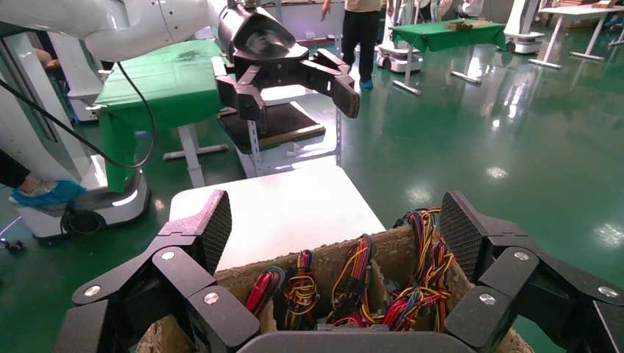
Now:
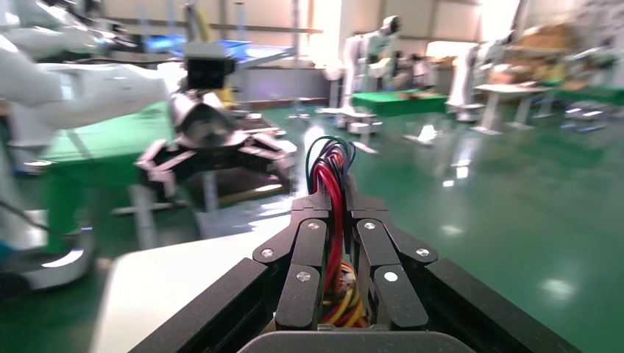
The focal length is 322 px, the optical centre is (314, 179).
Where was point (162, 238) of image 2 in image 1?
[209, 181]
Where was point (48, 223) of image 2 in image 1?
[106, 166]
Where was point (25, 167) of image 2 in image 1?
[78, 115]
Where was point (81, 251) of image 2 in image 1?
[138, 192]
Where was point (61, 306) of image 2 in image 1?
[127, 239]
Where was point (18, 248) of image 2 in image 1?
[86, 189]
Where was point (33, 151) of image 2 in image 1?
[83, 100]
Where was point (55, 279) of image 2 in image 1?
[120, 216]
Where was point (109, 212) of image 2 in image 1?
[160, 156]
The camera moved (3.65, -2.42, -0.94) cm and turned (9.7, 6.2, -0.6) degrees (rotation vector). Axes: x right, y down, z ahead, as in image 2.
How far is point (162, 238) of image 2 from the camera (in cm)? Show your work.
Match in image 1: (209, 181)
Lens distortion: small
Without the rotation = (209, 181) rotated by (-9.7, -6.2, 0.6) degrees = (166, 236)
Disparity in x = 166 - 162 = 4 px, too small to triangulate
Depth by eye ~ 214.6 cm
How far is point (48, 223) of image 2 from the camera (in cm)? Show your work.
Match in image 1: (106, 166)
Lens distortion: small
Without the rotation = (106, 166) rotated by (-9.7, -6.2, 0.6) degrees = (51, 219)
Disparity in y = 219 - 223 = -4 px, too small to triangulate
Depth by eye ~ 122.2 cm
